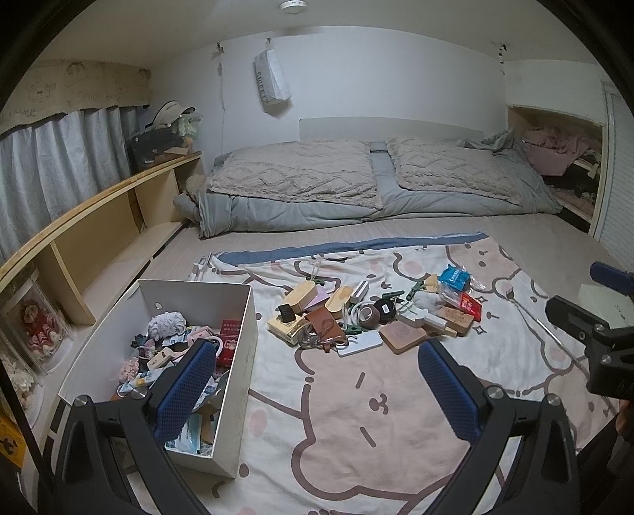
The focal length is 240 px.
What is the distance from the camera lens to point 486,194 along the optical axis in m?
0.88

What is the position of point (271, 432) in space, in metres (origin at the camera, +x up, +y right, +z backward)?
(-0.230, -0.062, -0.289)

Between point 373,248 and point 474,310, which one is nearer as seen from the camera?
point 474,310

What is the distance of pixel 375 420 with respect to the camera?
291 mm

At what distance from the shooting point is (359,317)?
1.514 ft

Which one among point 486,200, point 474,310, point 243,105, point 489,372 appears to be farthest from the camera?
point 243,105

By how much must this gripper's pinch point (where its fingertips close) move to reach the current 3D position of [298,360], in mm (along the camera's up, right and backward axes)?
(-122, -28, -277)

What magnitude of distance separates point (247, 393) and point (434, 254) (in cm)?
57.5

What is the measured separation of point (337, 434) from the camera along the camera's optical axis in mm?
280

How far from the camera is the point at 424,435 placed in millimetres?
252

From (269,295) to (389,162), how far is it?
0.92 meters

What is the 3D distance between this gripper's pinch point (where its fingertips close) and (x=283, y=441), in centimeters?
25.1

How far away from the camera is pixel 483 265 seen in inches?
22.93

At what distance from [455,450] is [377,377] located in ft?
0.59

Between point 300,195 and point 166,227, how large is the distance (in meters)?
0.62

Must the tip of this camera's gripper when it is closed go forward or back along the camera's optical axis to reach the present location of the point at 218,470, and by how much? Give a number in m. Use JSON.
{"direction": "forward", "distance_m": 0.053}

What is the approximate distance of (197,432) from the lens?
0.24 m

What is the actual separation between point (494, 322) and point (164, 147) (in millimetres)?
1412

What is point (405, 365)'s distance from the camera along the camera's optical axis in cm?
36.9

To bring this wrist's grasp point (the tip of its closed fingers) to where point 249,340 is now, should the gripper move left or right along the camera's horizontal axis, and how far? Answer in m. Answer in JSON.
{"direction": "left", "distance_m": 0.107}

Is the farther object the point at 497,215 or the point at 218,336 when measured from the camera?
the point at 497,215

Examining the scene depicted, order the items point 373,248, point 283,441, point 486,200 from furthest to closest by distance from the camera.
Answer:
1. point 486,200
2. point 373,248
3. point 283,441

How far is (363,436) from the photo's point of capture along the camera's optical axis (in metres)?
0.27

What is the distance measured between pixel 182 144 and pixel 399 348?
119.1cm

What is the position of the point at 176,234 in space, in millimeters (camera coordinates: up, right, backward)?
(156, -588, -908)

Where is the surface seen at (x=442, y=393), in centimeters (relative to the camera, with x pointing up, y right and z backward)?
(-5.0, 5.1, -7.9)
